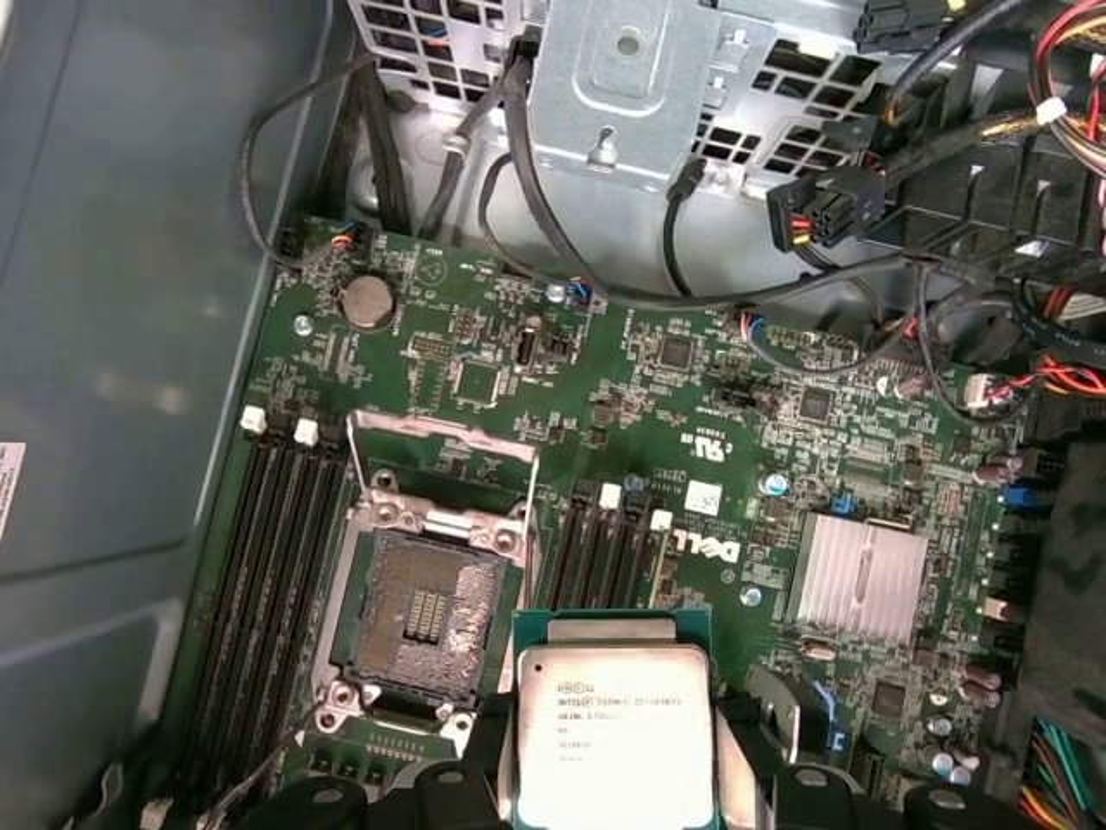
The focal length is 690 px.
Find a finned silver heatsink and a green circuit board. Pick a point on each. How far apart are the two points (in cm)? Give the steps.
Finned silver heatsink: at (858, 574), depth ≈ 25.9 cm
Green circuit board: at (654, 405), depth ≈ 27.0 cm
Gap in the image plane ≈ 10.0 cm
Depth gap = 27.0 - 25.9 = 1.1 cm
Distance = sqrt(gap in the image plane^2 + depth gap^2) = sqrt(10.0^2 + 1.1^2) = 10.1 cm
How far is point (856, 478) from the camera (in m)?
0.269
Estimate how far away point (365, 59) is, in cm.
26.2
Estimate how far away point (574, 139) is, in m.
0.191
